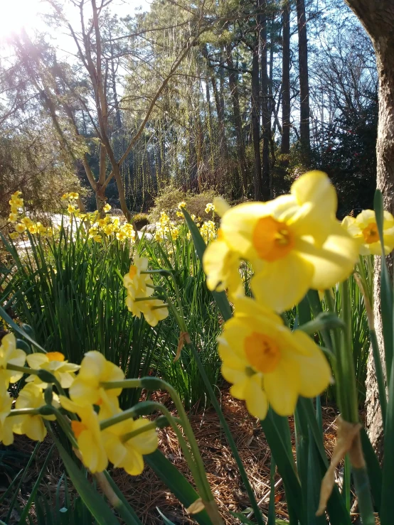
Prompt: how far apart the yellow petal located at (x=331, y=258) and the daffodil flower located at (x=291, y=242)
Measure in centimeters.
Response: 1.6 cm

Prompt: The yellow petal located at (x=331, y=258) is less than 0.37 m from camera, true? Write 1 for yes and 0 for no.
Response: 1

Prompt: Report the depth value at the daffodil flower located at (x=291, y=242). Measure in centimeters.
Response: 17.7 cm

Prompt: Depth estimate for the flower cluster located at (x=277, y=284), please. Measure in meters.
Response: 0.172 m

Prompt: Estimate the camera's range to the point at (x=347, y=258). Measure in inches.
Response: 6.5 in

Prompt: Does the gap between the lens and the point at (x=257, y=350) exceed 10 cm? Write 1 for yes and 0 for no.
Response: 1

